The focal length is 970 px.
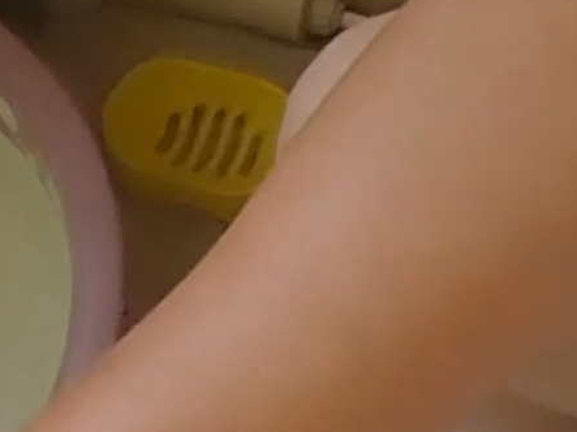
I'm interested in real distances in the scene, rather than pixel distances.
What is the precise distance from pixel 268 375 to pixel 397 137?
0.186 feet

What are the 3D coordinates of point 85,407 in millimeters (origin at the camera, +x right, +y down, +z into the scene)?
(-38, 36, 185)

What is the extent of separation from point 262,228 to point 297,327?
0.079 feet

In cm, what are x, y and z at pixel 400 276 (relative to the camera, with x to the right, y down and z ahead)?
(2.2, 1.2, 19.0)

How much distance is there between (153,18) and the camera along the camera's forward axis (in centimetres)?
89.6

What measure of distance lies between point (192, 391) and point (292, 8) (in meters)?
0.699

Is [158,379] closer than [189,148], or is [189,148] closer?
[158,379]

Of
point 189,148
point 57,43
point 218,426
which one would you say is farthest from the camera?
point 57,43

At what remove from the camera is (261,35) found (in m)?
0.873

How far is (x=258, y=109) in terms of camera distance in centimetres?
80.0

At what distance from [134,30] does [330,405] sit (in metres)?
0.768

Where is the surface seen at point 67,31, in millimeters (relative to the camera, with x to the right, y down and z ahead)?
(-208, -174, 932)

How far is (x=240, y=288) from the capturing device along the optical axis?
7.54 inches

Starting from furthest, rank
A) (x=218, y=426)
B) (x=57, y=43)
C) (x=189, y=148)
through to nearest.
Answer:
(x=57, y=43), (x=189, y=148), (x=218, y=426)

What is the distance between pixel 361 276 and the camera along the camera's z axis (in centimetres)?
19.0

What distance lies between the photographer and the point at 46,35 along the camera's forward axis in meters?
0.943

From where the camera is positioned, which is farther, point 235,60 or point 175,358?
point 235,60

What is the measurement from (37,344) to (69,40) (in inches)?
13.00

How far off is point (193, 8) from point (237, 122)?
118 mm

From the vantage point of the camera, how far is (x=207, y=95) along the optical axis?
811mm

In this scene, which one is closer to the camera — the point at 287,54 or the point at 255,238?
the point at 255,238

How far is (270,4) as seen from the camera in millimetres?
853

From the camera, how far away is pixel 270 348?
18.5cm
